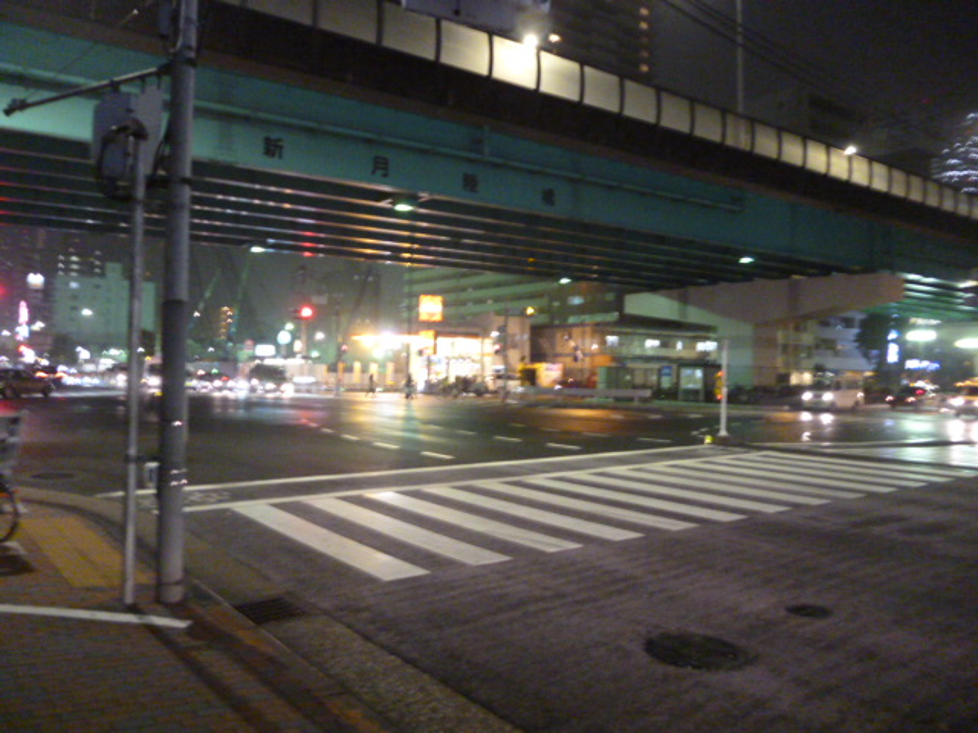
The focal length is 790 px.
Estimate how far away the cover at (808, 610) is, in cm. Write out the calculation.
Edges: (785, 608), (831, 613)
True span ≈ 36.2 cm
Span in pixels = sqrt((831 - 785)^2 + (613 - 608)^2) = 46 px
Depth = focal length * true span / span in pixels = 790 * 36.2 / 46 = 621.7 cm
